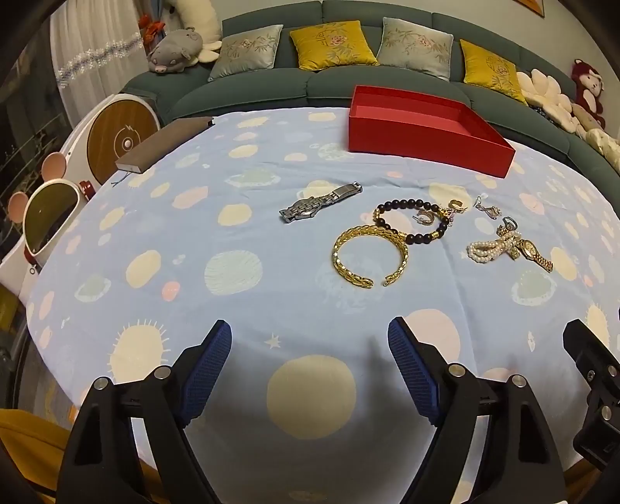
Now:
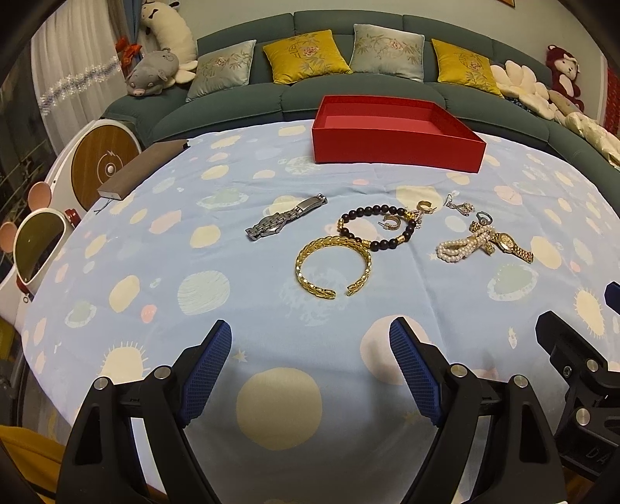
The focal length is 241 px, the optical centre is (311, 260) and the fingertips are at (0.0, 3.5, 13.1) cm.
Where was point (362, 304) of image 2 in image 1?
[398, 296]
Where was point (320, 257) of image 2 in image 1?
[357, 245]
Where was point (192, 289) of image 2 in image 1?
[220, 268]
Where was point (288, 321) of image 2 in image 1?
[324, 308]
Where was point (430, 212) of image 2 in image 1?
[461, 211]
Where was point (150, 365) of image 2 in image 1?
[171, 347]
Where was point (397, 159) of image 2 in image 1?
[428, 156]
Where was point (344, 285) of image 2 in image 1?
[381, 275]
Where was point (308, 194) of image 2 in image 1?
[342, 181]
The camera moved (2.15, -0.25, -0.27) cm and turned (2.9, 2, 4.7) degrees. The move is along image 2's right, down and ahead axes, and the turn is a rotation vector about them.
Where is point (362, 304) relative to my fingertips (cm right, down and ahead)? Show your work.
Same point in image 1: (398, 296)
Lens distortion: too large to triangulate
Depth by eye ~ 16.2 cm
Right of the camera ~ 3.6 cm
Down from the camera ~ 3.1 cm
Offset = (right, down, depth) - fingertips = (3.6, 3.1, 16.2) - (0.0, 3.5, 13.1) = (3.6, -0.4, 3.1) cm
Between the fingers? no
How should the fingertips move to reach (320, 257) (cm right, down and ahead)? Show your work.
Same point in image 1: (357, 245)
Lens distortion: small
With the camera's turn undone = (357, 245) rotated by (-2.9, -2, -4.7) degrees = (347, 254)
Shift in x = 347 - 320 = 27 px
Pixels from centre = 347 - 311 = 36 px
Depth = (focal length * move right - pixels from centre * move ahead) / shift = (241 * 2.15 - 36 * (-0.27)) / 27 = (518.15 - (-9.72)) / 27 = 527.87 / 27 = 19.6 cm
Right of the camera = (x - centre x) * depth / focal length = (320 - 311) * 19.6 / 241 = 0.7 cm
Down from the camera = (y - centre y) * depth / focal length = (257 - 260) * 19.6 / 241 = -0.2 cm
Offset = (right, down, depth) - fingertips = (0.7, -0.2, 19.6) - (0.0, 3.5, 13.1) = (0.7, -3.7, 6.5) cm
Between the fingers? no
